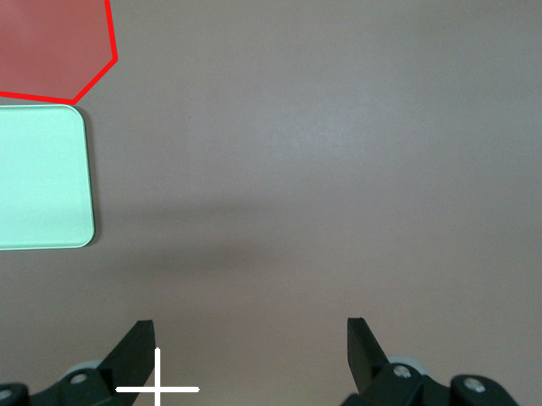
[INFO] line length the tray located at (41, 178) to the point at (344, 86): 587 millimeters
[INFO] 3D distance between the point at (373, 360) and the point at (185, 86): 585 millimeters
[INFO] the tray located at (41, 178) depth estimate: 607 millimeters
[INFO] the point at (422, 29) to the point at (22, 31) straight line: 715 millimeters
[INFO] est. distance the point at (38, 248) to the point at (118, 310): 193 millimeters
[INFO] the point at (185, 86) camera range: 595 millimeters
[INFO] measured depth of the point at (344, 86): 601 millimeters
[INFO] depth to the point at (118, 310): 649 millimeters
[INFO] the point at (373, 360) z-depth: 114 millimeters
